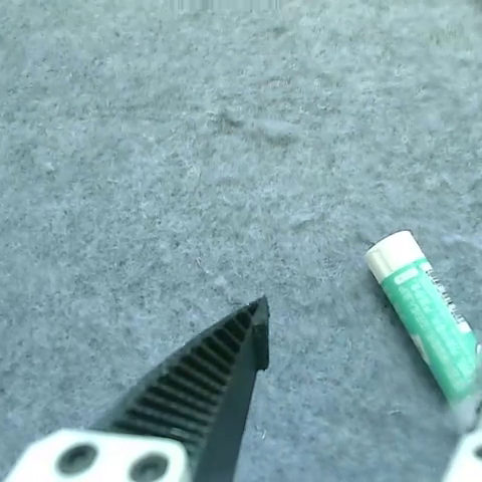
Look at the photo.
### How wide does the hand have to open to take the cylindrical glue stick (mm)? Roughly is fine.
18 mm

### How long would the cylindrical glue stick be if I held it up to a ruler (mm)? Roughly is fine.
59 mm

